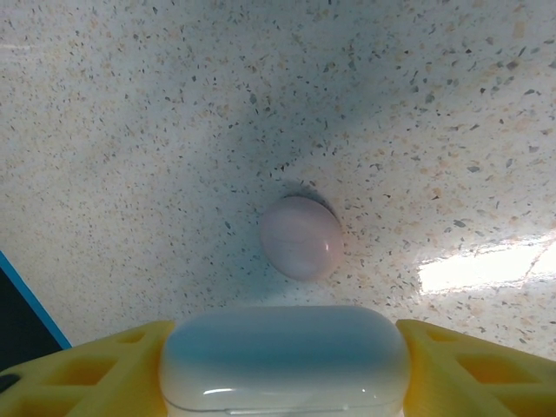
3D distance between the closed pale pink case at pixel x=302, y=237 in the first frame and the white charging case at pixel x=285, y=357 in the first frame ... 4.2 in
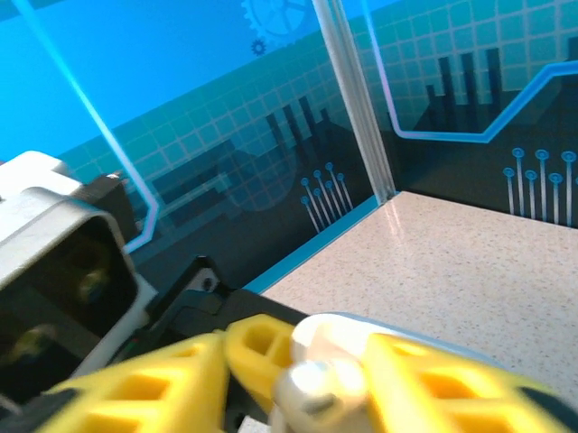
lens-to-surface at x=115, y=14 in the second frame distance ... 22.5 in
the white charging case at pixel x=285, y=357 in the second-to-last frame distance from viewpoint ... 2.8 in
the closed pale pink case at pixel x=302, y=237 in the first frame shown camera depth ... 6.9 in
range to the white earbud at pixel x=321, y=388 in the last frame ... 3.0 in
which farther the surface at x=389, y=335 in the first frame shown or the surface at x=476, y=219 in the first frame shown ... the surface at x=476, y=219 in the first frame shown
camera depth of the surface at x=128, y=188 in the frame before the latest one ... 10.2 in
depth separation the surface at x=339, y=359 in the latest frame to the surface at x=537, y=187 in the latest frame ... 19.5 in
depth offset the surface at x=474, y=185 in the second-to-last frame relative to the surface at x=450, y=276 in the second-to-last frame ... -0.9 in
